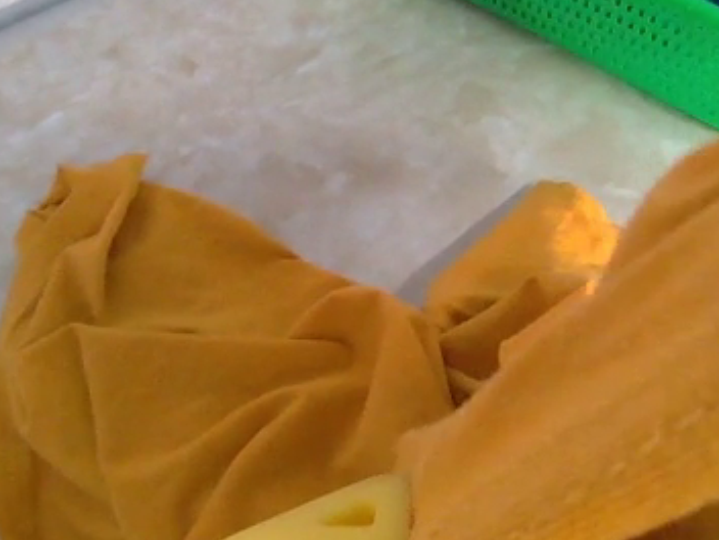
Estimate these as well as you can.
1. Give the depth of point (399, 140) relative to the camera.
46.7 cm
2. What's the straight distance from point (352, 440) over to point (699, 491)?
27.3 cm
3. Which is nearer in depth, point (378, 451) or point (699, 491)?
Point (699, 491)
